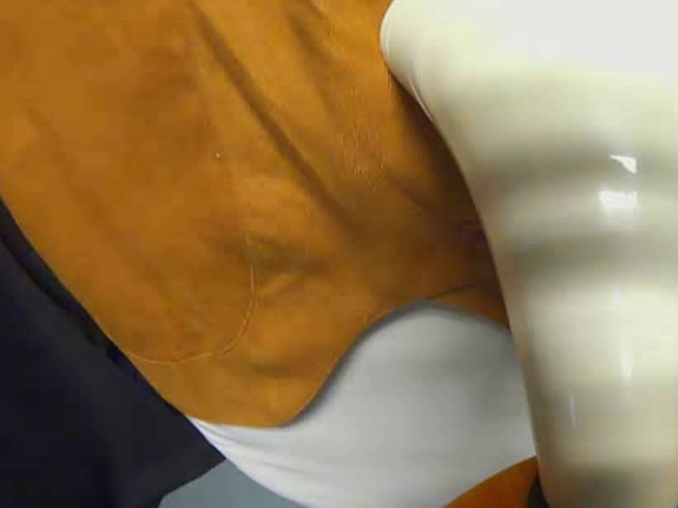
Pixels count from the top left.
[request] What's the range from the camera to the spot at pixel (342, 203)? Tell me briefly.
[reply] About 188 millimeters from the camera.
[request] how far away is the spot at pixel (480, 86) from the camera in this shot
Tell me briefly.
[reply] The spot at pixel (480, 86) sits about 113 millimeters away.
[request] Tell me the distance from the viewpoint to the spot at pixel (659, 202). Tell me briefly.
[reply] That's 94 millimeters.
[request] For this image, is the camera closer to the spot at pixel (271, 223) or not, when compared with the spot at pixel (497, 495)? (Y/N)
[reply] N
